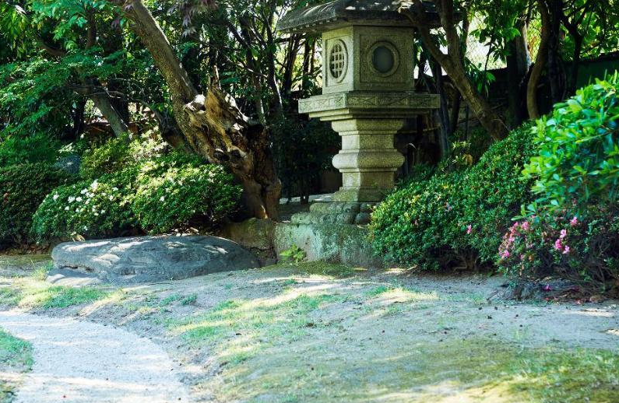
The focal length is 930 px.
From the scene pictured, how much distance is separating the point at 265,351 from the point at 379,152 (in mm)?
4928

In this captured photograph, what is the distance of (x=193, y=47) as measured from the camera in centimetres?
1549

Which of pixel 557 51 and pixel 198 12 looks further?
pixel 557 51

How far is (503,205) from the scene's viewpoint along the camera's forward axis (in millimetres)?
8869

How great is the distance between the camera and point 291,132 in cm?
1540

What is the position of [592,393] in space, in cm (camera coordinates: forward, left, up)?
(503, -153, -104)

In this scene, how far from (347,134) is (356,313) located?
3.99 m

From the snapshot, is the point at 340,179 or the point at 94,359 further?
the point at 340,179

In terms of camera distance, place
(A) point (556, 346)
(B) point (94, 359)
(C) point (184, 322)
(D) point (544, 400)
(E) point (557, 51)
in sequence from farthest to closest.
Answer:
(E) point (557, 51) > (C) point (184, 322) > (B) point (94, 359) > (A) point (556, 346) > (D) point (544, 400)

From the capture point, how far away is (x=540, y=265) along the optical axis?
25.9 feet

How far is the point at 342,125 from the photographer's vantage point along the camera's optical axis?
11347 mm

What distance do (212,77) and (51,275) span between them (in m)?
5.34

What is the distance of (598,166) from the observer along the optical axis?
17.6 feet

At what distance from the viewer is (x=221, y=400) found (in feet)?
19.3

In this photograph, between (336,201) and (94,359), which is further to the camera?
(336,201)

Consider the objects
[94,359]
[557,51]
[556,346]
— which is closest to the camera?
[556,346]

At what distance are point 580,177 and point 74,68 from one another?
10210mm

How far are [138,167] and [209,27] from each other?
3.06 meters

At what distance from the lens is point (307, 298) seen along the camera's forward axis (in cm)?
866

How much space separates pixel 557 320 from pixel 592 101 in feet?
6.85

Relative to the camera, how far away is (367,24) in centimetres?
1097

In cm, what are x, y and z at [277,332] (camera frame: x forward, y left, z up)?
(745, 26, -106)

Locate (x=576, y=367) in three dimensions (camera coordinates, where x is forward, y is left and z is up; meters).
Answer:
(5.45, -1.56, -0.97)
